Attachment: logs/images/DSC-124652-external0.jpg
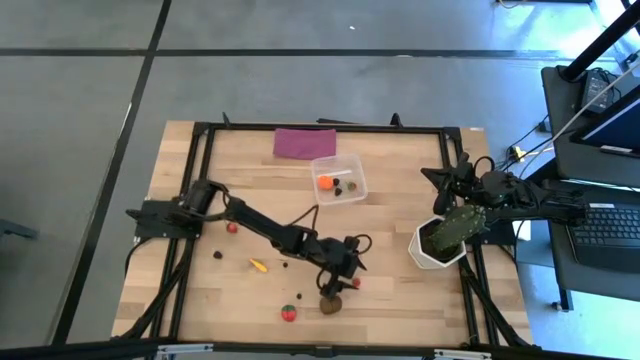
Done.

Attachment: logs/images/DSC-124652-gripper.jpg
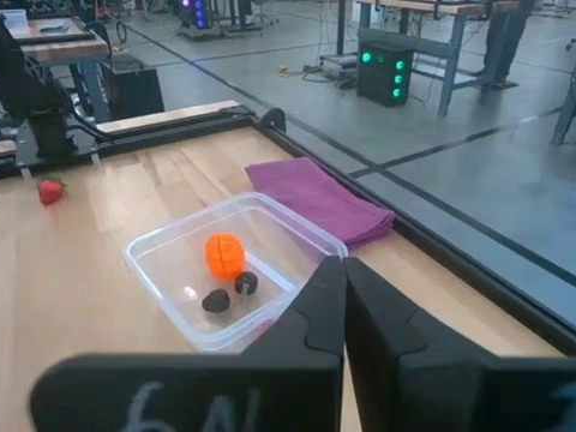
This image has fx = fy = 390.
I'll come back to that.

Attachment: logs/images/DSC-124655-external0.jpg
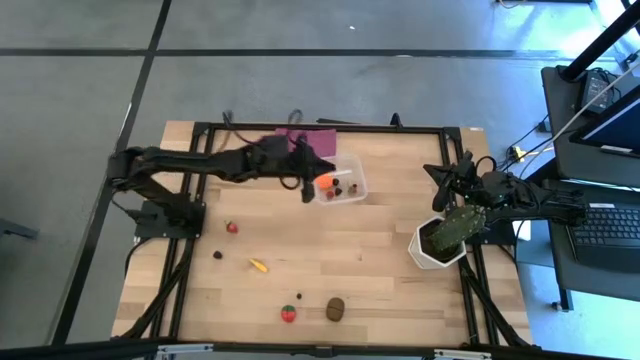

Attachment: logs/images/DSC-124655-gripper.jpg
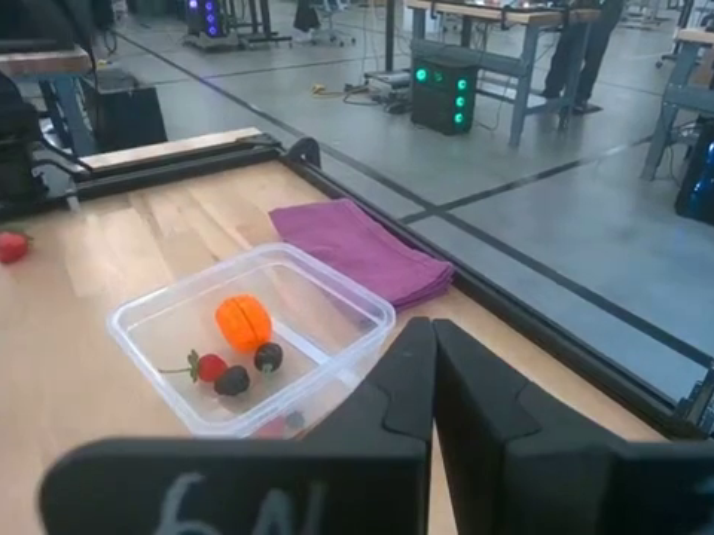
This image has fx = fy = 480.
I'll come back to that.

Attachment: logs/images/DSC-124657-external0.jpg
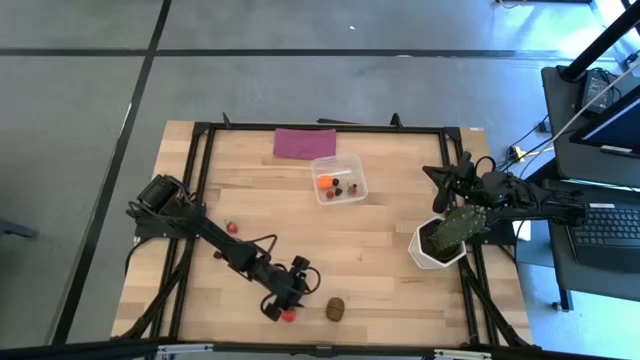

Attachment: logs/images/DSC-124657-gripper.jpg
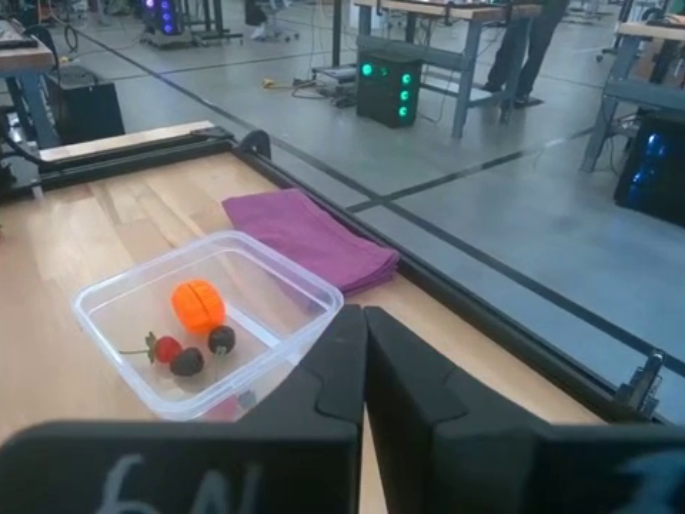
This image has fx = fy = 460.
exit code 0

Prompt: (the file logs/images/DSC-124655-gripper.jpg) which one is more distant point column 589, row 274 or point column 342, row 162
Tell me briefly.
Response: Point column 342, row 162 lies farther out.

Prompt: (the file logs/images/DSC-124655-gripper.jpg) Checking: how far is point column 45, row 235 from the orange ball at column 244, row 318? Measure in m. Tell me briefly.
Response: About 0.37 metres apart.

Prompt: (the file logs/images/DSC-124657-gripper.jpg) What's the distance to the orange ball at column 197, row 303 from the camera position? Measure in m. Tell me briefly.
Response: It's 0.40 metres away.

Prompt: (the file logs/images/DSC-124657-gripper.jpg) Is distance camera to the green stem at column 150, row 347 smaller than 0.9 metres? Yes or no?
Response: yes

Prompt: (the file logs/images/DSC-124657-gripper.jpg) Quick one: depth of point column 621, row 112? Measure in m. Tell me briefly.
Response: Looks like 2.99 metres.

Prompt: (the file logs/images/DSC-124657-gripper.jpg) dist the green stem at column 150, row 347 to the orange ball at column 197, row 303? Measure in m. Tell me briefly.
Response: approx 0.05 metres

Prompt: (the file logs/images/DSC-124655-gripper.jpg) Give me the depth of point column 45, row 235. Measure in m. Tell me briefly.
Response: It's 0.63 metres away.

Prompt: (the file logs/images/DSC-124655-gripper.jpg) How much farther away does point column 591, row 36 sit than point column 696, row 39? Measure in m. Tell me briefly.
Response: 1.14 metres farther.

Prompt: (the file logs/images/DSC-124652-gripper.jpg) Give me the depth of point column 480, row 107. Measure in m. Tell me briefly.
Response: Somewhere near 3.41 metres.

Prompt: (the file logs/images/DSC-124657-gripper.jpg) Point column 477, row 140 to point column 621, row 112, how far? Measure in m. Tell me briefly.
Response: It comes to 0.89 metres.

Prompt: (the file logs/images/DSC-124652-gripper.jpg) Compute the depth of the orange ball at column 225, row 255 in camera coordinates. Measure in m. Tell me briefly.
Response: About 0.42 metres from the camera.

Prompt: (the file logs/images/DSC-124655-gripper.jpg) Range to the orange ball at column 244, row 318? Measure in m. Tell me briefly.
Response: Maybe 0.41 metres.

